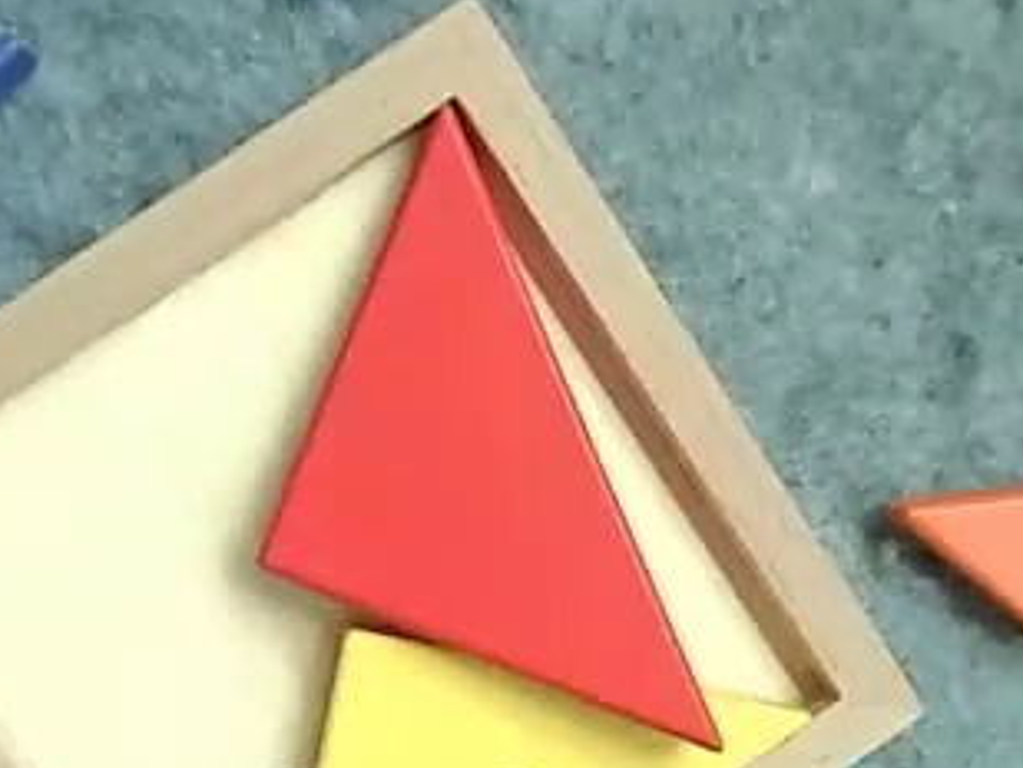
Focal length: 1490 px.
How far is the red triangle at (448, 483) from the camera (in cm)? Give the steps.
Actual span ≈ 4.8 cm
Endpoints: (262, 563), (582, 427)
Apparent span = √((582 - 262)² + (563 - 427)²) = 348 px
Distance from the camera = focal length × actual span / apparent span = 1490 × 4.8 / 348 = 20.6 cm
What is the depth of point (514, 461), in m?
0.207
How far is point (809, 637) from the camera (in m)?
0.214
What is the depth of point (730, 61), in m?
0.214
